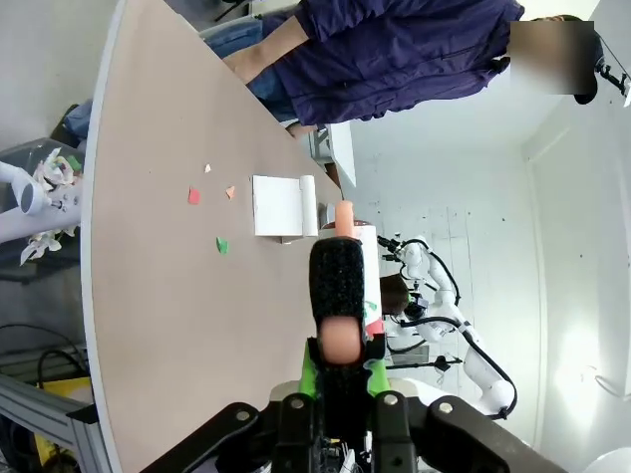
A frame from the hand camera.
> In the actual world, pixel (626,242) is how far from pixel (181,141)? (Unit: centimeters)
283.7 cm
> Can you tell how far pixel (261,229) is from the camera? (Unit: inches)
23.1 in
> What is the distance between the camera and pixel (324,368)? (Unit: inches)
4.5 in
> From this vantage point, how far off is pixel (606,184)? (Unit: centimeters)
213.1 cm
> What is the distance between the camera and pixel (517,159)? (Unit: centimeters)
359.5 cm
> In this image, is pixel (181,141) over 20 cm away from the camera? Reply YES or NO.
YES
